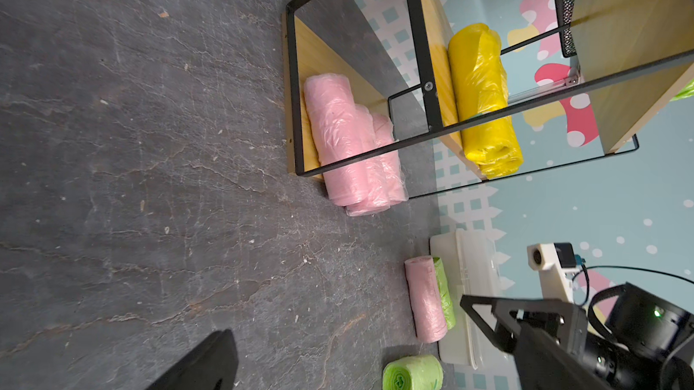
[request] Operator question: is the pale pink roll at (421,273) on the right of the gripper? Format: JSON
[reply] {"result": true}
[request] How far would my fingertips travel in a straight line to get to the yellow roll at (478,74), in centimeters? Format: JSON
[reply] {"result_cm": 28.0}
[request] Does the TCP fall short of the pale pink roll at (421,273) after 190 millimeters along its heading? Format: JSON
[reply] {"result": true}
